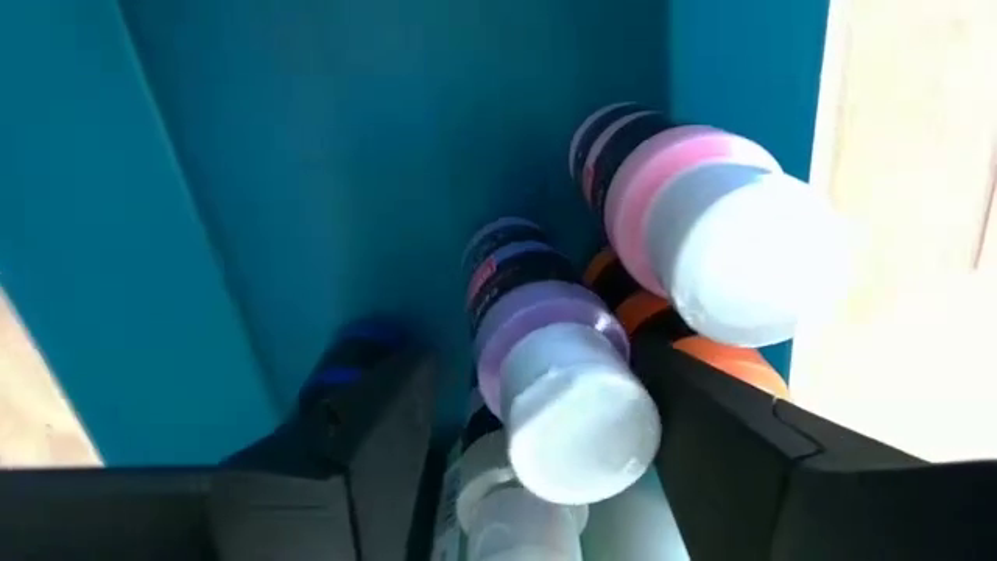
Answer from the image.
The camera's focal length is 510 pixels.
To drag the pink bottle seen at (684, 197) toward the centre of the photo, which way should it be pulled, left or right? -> left
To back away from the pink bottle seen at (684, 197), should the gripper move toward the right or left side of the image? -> left
